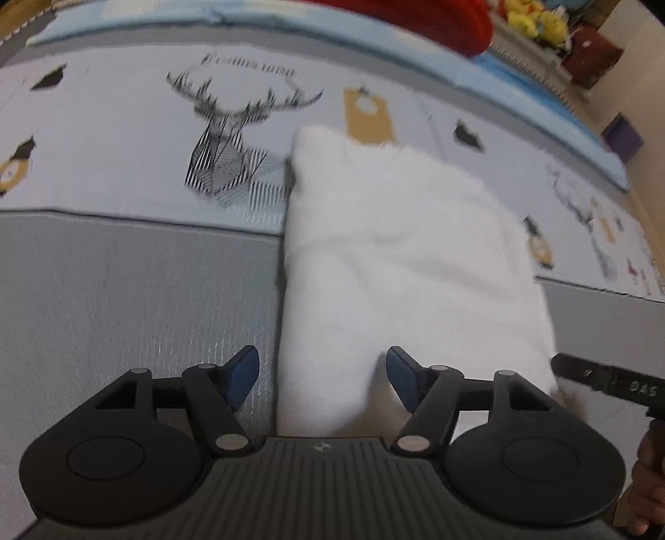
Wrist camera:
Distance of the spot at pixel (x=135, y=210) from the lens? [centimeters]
I'd estimate 19.4 cm.
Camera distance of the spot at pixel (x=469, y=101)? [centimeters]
The depth is 46.3 cm.
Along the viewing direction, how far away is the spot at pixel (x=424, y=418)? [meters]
That's 0.071 m.
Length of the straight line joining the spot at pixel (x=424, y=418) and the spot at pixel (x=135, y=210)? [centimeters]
22.4 cm
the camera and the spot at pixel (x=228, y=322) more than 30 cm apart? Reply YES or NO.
NO
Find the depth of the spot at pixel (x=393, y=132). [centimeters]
32.3 cm, roughly.
